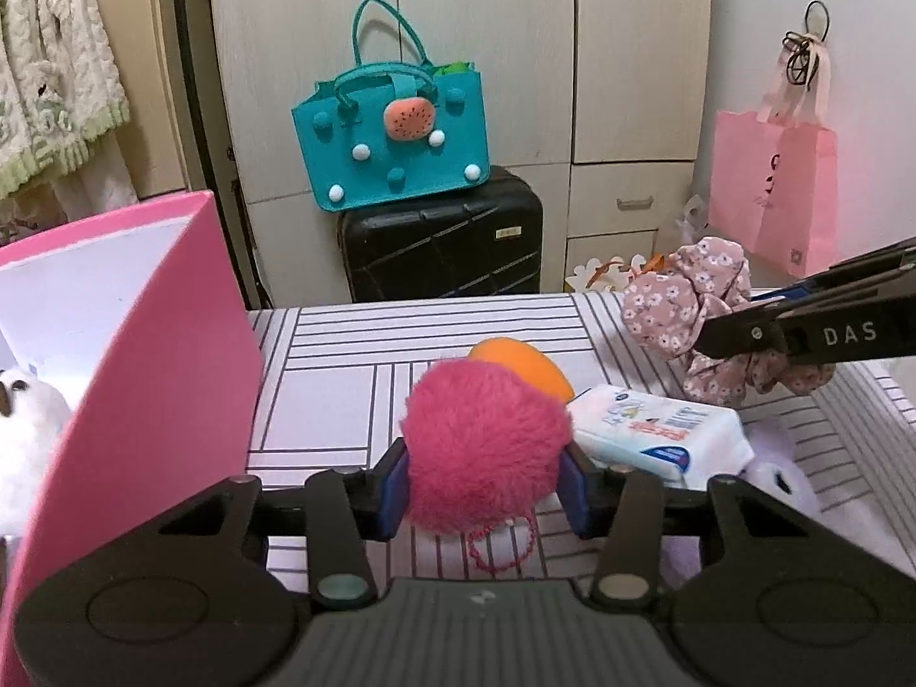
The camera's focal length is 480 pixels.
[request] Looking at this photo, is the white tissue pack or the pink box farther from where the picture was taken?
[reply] pink box
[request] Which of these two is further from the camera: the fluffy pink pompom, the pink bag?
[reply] pink bag
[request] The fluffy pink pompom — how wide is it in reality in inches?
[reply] 2.0
